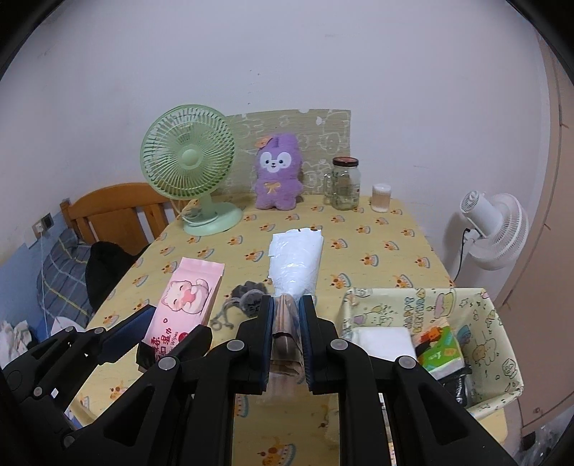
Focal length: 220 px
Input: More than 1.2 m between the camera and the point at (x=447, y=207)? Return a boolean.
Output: false
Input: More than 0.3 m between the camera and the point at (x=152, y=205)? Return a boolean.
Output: true
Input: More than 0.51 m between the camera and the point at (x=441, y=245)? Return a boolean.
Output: true
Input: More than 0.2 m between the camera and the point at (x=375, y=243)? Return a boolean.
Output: true
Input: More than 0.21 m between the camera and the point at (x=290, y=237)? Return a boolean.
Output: false
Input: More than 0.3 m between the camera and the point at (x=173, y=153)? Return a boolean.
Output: true
